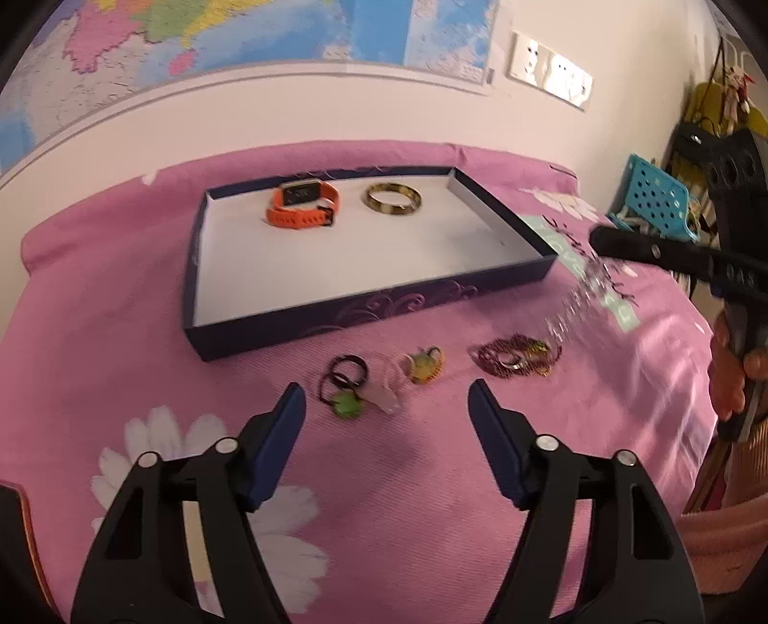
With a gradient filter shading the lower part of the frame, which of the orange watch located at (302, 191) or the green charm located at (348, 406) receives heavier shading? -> The green charm
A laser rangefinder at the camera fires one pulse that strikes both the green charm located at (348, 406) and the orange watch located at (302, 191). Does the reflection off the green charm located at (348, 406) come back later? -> No
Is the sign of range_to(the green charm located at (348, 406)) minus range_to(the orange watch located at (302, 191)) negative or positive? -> Negative
